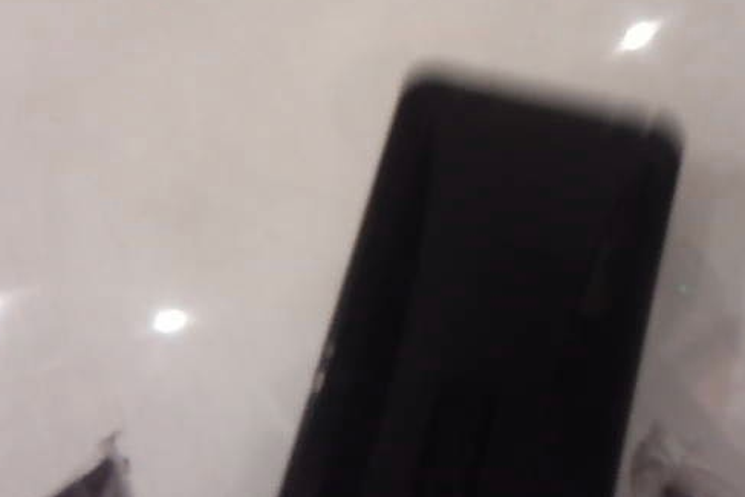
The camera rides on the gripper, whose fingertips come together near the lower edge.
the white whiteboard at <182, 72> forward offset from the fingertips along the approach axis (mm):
96
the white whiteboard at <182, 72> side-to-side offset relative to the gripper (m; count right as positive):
-0.056
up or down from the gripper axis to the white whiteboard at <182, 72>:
up
